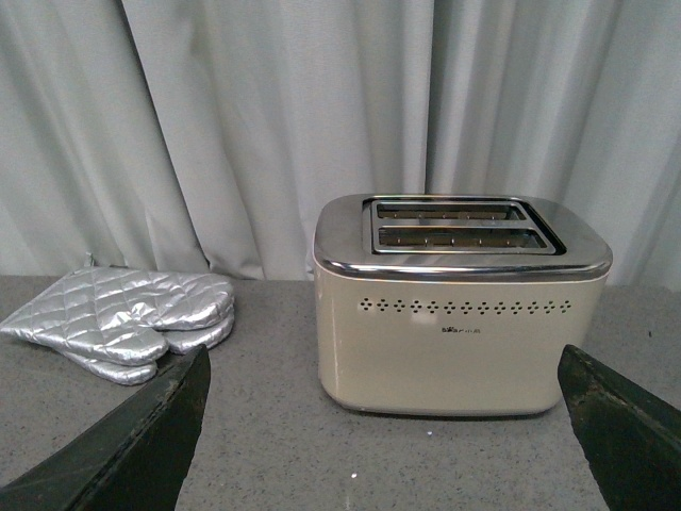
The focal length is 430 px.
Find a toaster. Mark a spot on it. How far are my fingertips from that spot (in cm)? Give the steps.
Where the fingertips would meet: pixel (374, 355), depth ≈ 10.0 cm
Toaster: pixel (452, 298), depth ≈ 33.2 cm
Forward = object depth - fingertip depth = 33.2 - 10.0 = 23.2 cm
Right of the fingertips ≈ 8.0 cm
Down from the fingertips ≈ 0.7 cm
Straight-line distance = sqrt(forward^2 + right^2 + down^2) = sqrt(23.2^2 + 8.0^2 + 0.7^2) = 24.6 cm
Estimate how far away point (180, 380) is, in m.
0.08
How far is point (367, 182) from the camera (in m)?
0.55
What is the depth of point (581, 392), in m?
0.09
